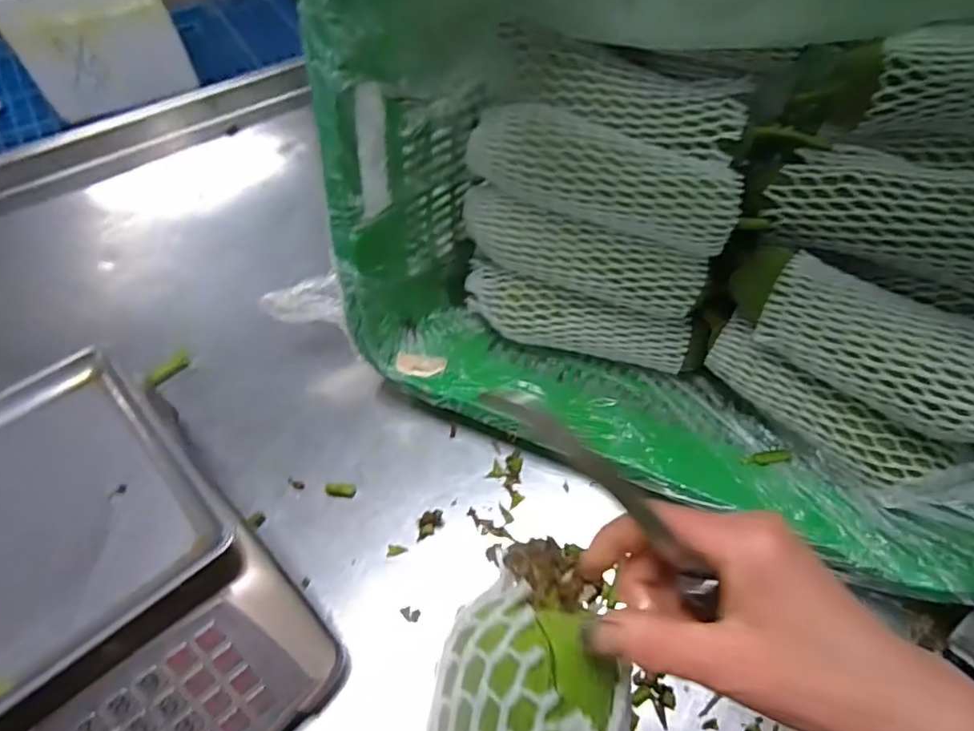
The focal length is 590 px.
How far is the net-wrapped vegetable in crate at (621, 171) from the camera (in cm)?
50.6
